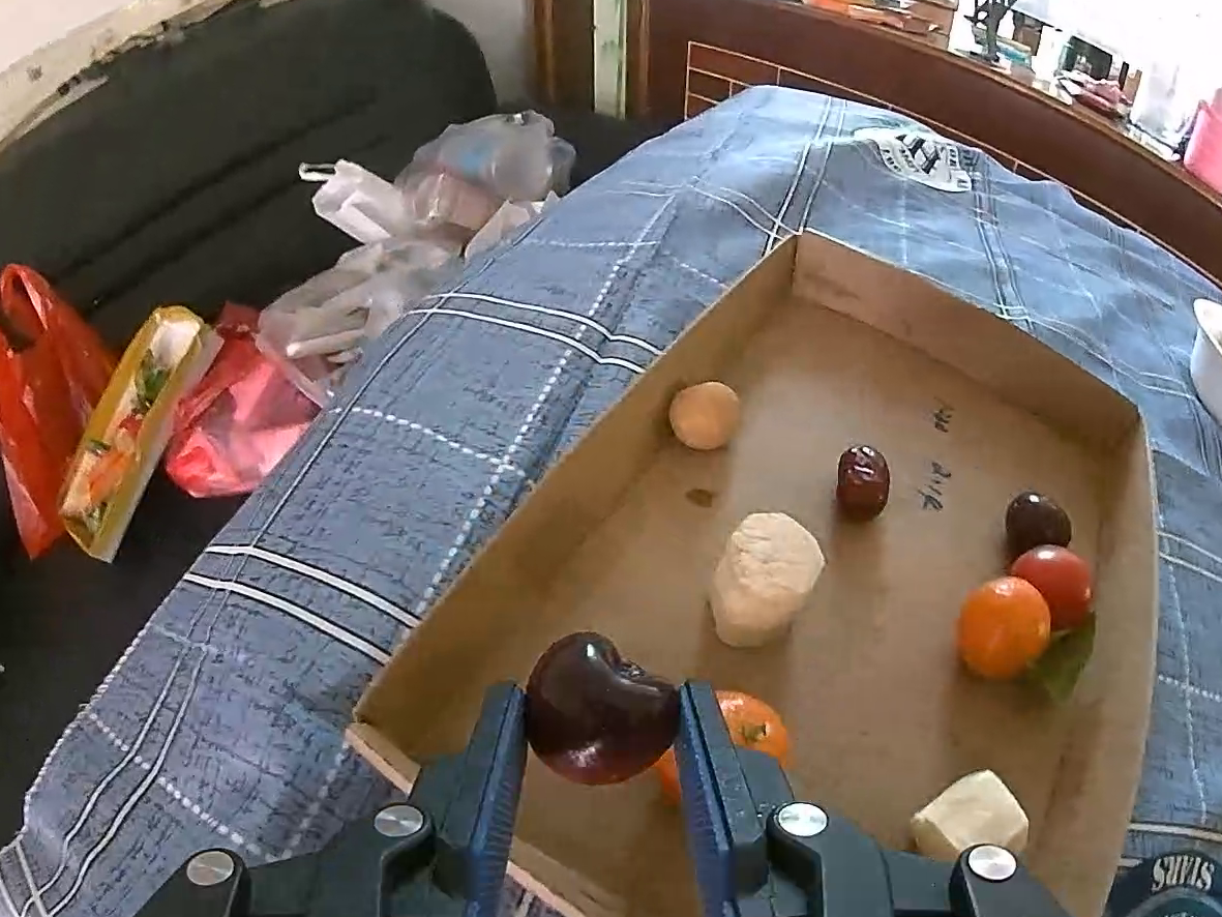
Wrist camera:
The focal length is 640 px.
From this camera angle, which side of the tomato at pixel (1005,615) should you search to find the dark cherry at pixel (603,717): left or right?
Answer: Left
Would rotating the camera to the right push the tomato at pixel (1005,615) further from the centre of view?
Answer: No
